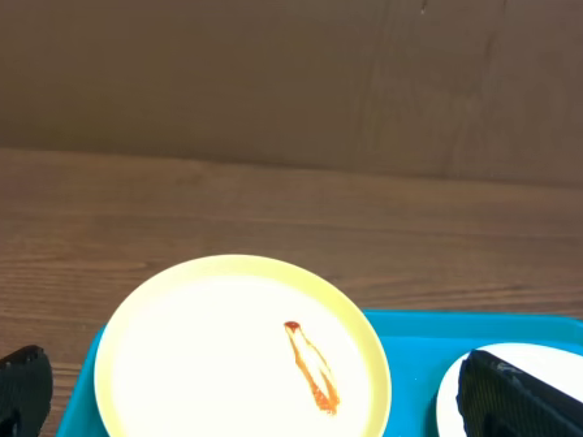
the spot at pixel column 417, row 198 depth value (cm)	58.0
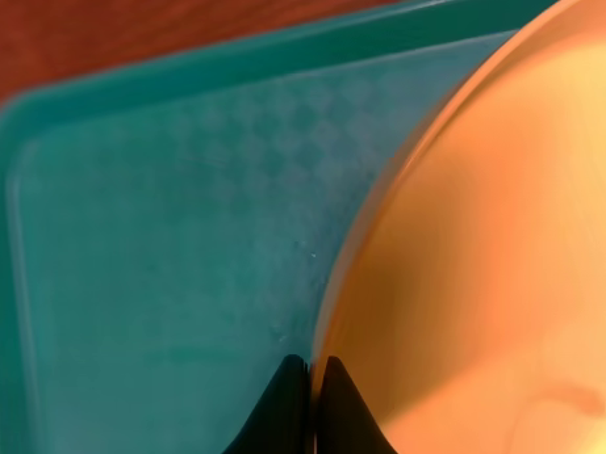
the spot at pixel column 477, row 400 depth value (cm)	11.6
